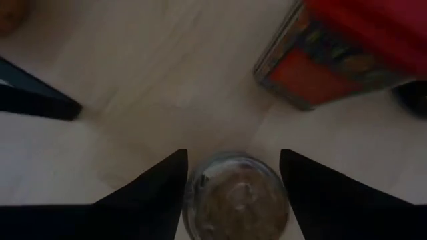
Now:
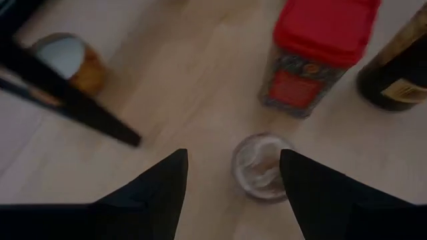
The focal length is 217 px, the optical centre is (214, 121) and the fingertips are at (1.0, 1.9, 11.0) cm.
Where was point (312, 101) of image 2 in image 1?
[331, 99]
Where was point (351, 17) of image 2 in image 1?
out of view
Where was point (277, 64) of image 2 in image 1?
[297, 39]
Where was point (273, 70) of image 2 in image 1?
[287, 46]
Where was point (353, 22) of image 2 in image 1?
out of view
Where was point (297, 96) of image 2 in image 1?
[311, 89]
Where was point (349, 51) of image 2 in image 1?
out of view
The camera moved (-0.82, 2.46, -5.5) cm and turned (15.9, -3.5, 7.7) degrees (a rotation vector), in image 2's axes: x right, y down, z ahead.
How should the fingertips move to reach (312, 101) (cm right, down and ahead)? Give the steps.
In image 1: (331, 99)
Lens distortion: small
With the camera's turn undone = (331, 99) rotated by (-15.9, 3.5, -7.7) degrees = (349, 143)
Parallax in y = 143 − 101 = 42 px
Pixels from centre = 143 − 121 = 22 px
Depth = (focal length × move down − pixels from centre × move ahead) ÷ parallax = (217 × 2.46 − 22 × (-5.5)) ÷ 42 = (533.82 − (-121)) ÷ 42 = 654.82 ÷ 42 = 15.6 cm
Right of the camera = (x − centre x) × depth ÷ focal length = (312 − 214) × 15.6 ÷ 217 = 7.0 cm
Down from the camera = (y − centre y) × depth ÷ focal length = (101 − 121) × 15.6 ÷ 217 = -1.4 cm
From the fingertips = (right, down, depth) − fingertips = (7.0, -1.4, 15.6) − (1.0, 1.9, 11.0) = (6.0, -3.3, 4.6) cm
Between the fingers? no
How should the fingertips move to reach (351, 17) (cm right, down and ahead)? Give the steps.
In image 1: out of view, so can't triangulate
Estimated depth ≈ 11.2 cm
Right of the camera ≈ 7.2 cm
Down from the camera ≈ -5.5 cm
From the fingertips = (right, down, depth) − fingertips = (7.2, -5.5, 11.2) − (1.0, 1.9, 11.0) = (6.2, -7.4, 0.2) cm
Between the fingers? no
